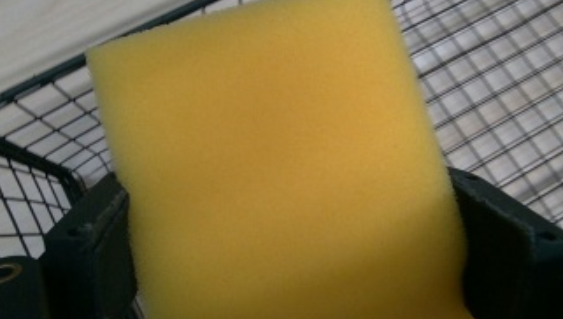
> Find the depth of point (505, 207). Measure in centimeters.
It's roughly 7.7 centimeters from the lens.
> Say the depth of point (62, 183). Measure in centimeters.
Its depth is about 16.0 centimeters.
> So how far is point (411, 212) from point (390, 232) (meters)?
They're about 0.006 meters apart.
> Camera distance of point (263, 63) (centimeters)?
Point (263, 63) sits about 7.9 centimeters away.
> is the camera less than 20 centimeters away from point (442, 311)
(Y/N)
Y.
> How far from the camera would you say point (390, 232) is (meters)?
Point (390, 232) sits about 0.080 meters away.
